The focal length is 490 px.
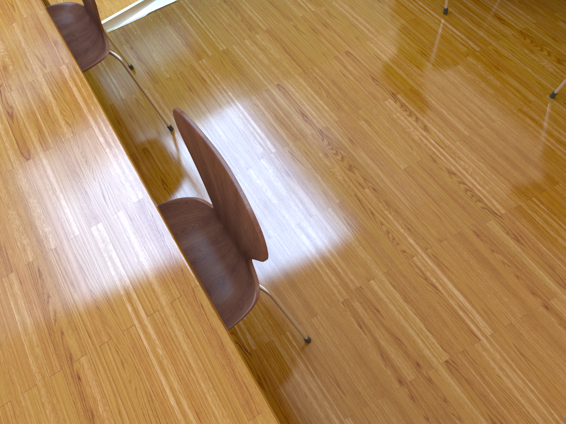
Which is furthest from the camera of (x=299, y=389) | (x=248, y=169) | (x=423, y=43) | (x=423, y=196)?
(x=423, y=43)

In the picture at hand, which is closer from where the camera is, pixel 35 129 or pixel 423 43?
pixel 35 129

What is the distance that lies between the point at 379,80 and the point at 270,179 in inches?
23.2

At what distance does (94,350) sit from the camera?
88cm

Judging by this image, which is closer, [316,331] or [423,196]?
[316,331]

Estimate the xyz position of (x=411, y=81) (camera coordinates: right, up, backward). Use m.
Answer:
(0.49, 0.49, -1.85)

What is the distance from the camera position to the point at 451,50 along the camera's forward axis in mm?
1900

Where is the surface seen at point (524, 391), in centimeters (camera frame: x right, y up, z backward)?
(64, -48, -130)

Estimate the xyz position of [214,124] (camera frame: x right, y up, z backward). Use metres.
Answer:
(-0.26, 0.34, -1.88)

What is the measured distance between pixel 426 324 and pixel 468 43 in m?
1.14

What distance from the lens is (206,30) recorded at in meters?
2.14

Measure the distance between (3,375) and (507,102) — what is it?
1.71 meters

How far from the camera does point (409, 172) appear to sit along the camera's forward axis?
166 centimetres

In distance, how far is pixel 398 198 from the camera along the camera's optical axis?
162 cm

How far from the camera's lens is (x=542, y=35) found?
1.88 meters

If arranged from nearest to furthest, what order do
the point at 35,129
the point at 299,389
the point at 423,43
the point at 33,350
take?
the point at 33,350 < the point at 35,129 < the point at 299,389 < the point at 423,43

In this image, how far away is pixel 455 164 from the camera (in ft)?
5.44

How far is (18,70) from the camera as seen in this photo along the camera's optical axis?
126 centimetres

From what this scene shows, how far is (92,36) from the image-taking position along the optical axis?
1.64m

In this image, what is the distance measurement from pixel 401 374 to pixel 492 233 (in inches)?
20.7

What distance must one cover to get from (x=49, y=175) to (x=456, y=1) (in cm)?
174

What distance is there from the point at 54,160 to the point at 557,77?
5.55 feet

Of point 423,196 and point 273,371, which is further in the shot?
point 423,196
